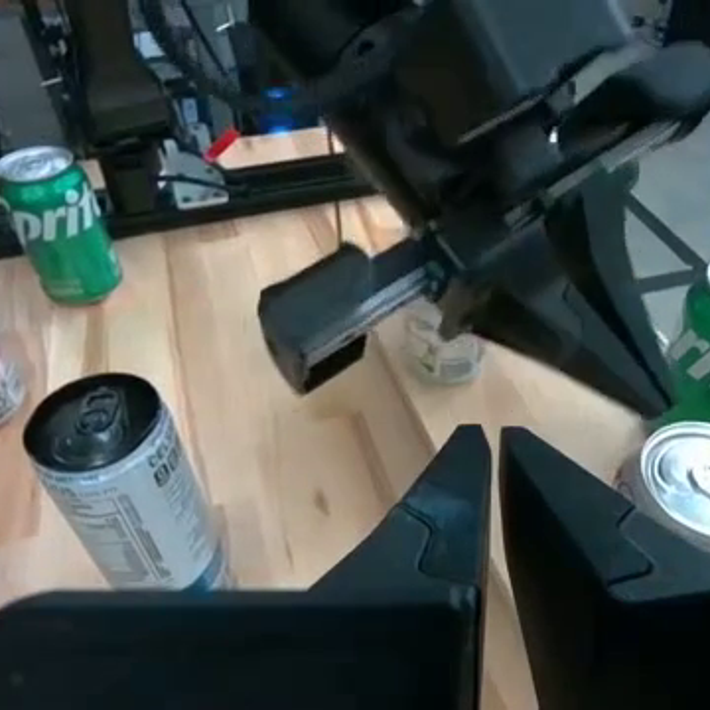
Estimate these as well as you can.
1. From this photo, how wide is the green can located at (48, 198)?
Around 0.065 meters.
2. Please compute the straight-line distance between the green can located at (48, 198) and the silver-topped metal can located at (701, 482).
Around 0.504 meters.
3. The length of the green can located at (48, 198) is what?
Around 0.133 meters.
